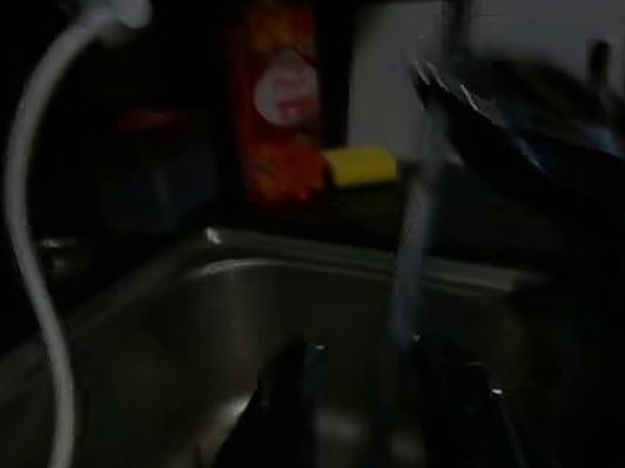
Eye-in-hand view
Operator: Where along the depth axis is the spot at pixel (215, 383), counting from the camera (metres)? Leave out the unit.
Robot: 0.596
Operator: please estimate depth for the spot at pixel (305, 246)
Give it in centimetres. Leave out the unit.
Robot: 58.4
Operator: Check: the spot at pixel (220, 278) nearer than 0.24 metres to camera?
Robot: no
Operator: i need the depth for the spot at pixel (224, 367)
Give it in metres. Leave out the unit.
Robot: 0.599
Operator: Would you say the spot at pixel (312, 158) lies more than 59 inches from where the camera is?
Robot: no
